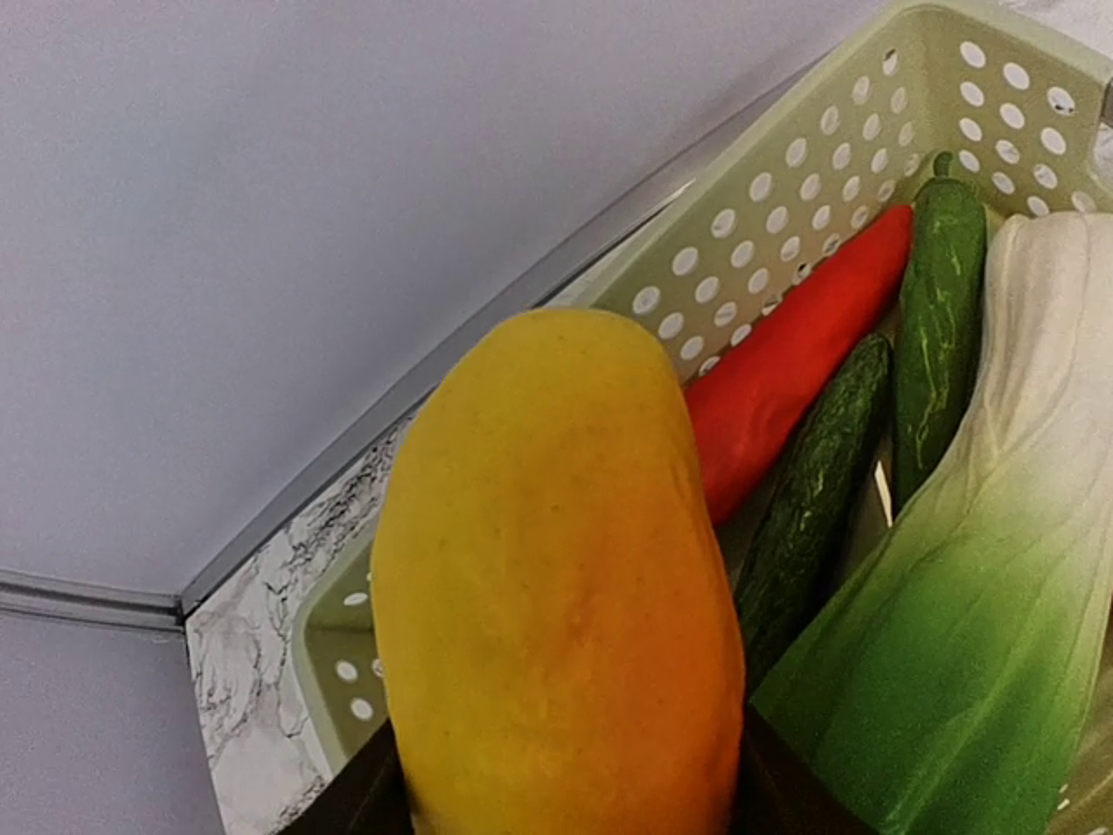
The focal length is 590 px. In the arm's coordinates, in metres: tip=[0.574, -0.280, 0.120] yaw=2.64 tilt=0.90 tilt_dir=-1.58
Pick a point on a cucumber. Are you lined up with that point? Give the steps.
Cucumber: at (783, 590)
Going straight down, the gripper lands at: (573, 734)
Error right in the image ≈ 0.023 m
Error up in the image ≈ 0.026 m
Image right, in the arm's axes = (cos(yaw), sin(yaw)) = (cos(2.64), sin(2.64)) = (-0.877, 0.481)
Image up, in the arm's axes = (-sin(yaw), cos(yaw)) = (-0.481, -0.877)
Move = error right * image right + error up * image up = 0.023 * (-0.877, 0.481) + 0.026 * (-0.481, -0.877) = (-0.033, -0.012) m
Target = tip + move = (0.574, -0.280) + (-0.033, -0.012) = (0.541, -0.292) m
Length of the move = sqrt((-0.033)^2 + (-0.012)^2) = 0.035 m
Lined up (within 0.02 m)? 0.035 >= 0.02, so no
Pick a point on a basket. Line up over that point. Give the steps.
Basket: at (960, 77)
Going straight down, the gripper lands at: (573, 734)
Error right in the image ≈ 0.112 m
Error up in the image ≈ 0.156 m
Image right, in the arm's axes = (cos(yaw), sin(yaw)) = (cos(2.64), sin(2.64)) = (-0.877, 0.481)
Image up, in the arm's axes = (-sin(yaw), cos(yaw)) = (-0.481, -0.877)
Move = error right * image right + error up * image up = 0.112 * (-0.877, 0.481) + 0.156 * (-0.481, -0.877) = (-0.173, -0.083) m
Target = tip + move = (0.574, -0.280) + (-0.173, -0.083) = (0.401, -0.363) m
Length of the move = sqrt((-0.173)^2 + (-0.083)^2) = 0.192 m
Lined up to begin with (within 0.02 m)? 0.192 >= 0.02, so no
